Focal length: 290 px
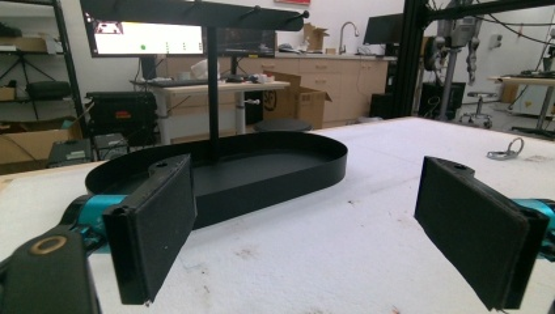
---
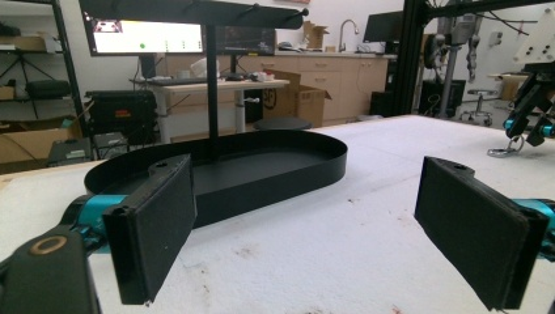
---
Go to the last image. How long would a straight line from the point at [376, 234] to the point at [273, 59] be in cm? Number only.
264.2
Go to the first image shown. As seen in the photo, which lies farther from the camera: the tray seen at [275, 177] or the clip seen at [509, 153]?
clip
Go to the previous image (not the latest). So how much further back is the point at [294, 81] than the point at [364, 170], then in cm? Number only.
189.0
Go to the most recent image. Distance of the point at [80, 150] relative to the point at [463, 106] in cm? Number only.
425.1
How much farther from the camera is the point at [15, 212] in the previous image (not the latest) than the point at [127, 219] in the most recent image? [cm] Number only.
20.4
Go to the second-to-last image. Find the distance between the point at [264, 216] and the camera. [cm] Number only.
26.2
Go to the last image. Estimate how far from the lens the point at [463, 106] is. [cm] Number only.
377.2
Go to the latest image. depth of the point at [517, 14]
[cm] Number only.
338.6
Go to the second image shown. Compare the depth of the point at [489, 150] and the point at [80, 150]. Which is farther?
point at [80, 150]
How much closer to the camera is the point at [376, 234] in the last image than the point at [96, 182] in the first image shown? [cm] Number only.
5.2
